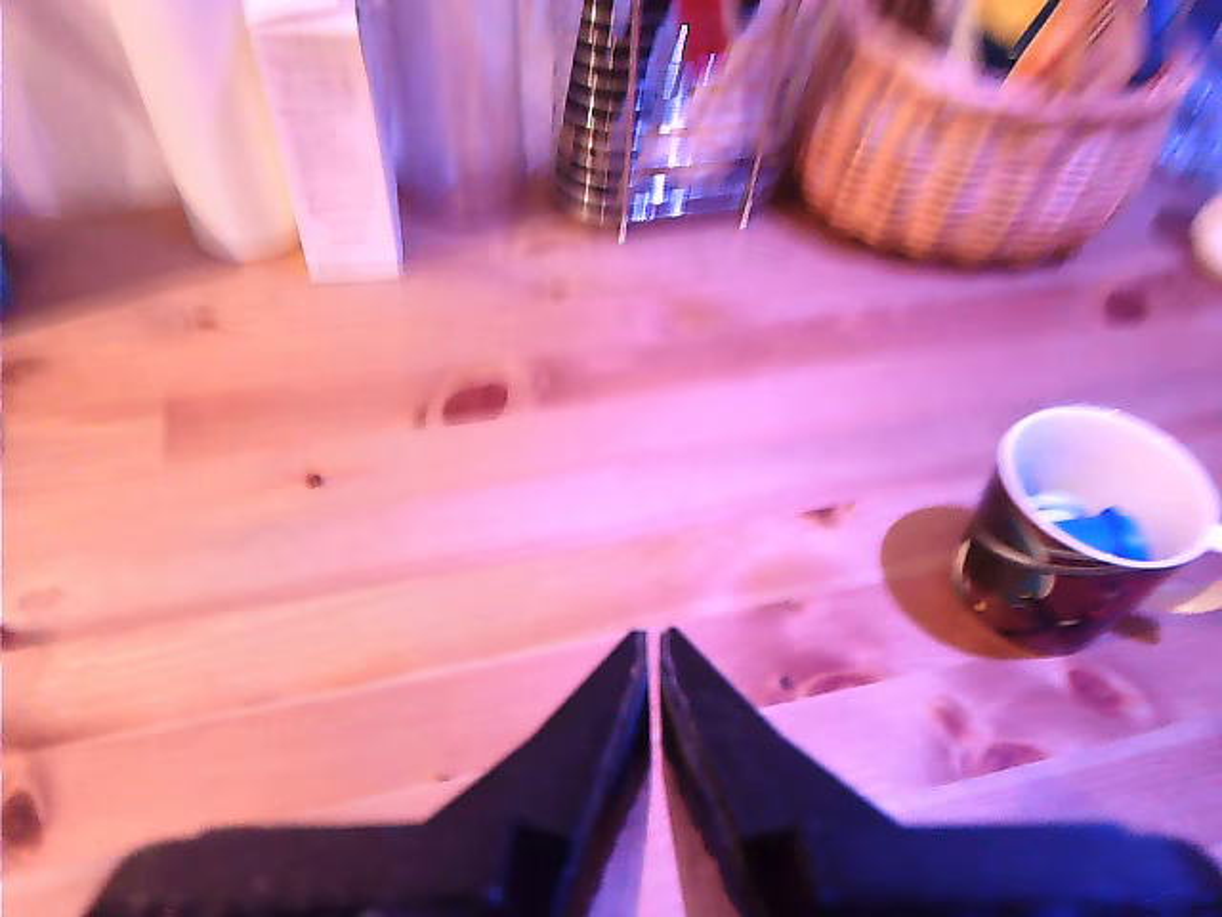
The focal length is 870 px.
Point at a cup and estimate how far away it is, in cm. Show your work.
Position in the image: (1024, 574)
Edges: (1051, 630), (1133, 416)
Span in the image = sqrt((1133 - 1051)**2 + (630 - 416)**2) = 229 px
Physical span ~ 9.7 cm
Depth = focal length * physical span / span in the image = 870 * 9.7 / 229 = 36.9 cm
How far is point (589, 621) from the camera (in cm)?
38.1
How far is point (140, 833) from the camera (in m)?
0.315
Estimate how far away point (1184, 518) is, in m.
0.345
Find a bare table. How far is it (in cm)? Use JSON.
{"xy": [382, 554], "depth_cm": 39.8}
